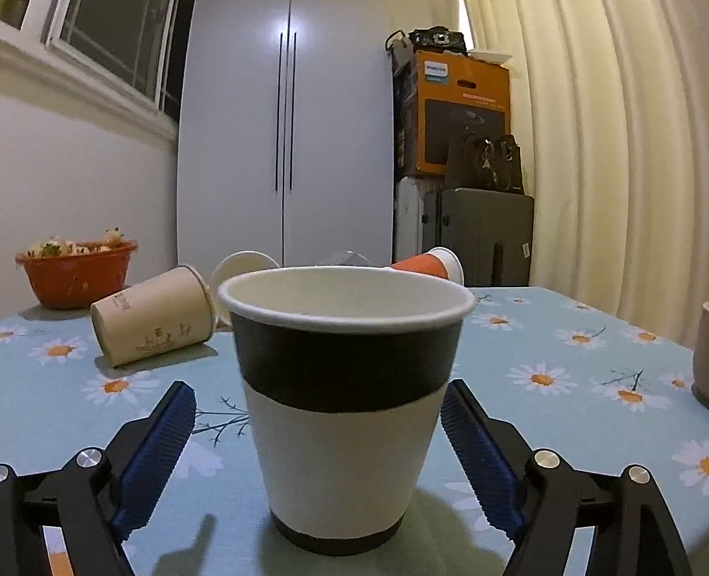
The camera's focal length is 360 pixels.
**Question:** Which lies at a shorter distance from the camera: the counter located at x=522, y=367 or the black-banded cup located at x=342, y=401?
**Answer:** the black-banded cup

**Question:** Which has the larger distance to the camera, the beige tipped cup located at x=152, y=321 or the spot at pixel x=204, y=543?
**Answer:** the beige tipped cup located at x=152, y=321

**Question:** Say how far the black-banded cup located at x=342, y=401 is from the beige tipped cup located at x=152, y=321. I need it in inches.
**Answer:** 8.2 inches

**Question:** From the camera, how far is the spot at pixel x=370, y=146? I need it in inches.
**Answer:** 61.7 inches

